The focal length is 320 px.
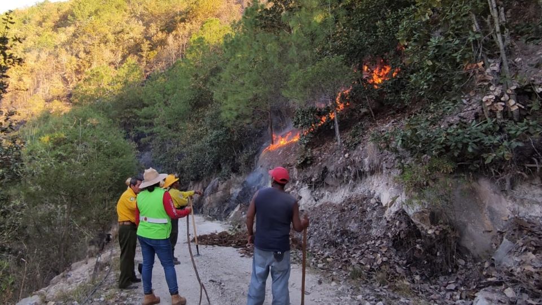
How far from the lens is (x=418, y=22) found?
622 cm

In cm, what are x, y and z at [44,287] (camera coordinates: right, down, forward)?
(-633, 379, 884)

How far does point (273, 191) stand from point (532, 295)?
3.76 meters

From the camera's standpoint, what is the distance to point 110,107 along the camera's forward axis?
35000 mm

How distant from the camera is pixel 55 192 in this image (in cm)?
1295

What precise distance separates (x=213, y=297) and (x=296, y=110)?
10738 millimetres

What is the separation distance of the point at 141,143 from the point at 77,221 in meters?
24.4

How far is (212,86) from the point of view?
78.5 feet

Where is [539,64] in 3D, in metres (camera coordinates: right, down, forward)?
(4.69, -1.53, 5.51)

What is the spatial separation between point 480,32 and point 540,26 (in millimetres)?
1000

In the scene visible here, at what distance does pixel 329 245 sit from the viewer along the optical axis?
8273 millimetres

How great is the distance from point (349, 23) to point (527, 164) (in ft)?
27.9

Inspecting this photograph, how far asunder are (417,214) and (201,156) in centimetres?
1829

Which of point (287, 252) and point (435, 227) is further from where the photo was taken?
point (435, 227)

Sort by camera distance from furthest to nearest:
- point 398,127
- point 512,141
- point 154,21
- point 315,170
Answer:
point 154,21, point 315,170, point 398,127, point 512,141

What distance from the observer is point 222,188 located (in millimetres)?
19922

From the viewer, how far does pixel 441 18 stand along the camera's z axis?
6484 mm

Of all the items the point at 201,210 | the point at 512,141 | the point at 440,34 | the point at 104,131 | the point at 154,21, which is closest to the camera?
the point at 512,141

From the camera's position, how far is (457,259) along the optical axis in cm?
582

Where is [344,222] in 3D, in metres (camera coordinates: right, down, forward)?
(2.02, 1.92, 8.70)

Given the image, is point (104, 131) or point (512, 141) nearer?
point (512, 141)

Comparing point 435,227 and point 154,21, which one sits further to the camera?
point 154,21

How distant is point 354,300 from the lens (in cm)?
539
